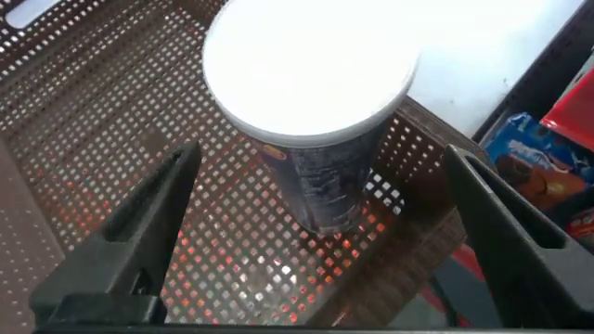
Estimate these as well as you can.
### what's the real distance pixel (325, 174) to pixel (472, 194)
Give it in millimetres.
roughly 52 mm

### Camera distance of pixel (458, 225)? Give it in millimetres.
roughly 196 mm

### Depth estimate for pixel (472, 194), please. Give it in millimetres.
roughly 104 mm

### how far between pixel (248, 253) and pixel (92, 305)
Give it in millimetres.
roughly 240 mm

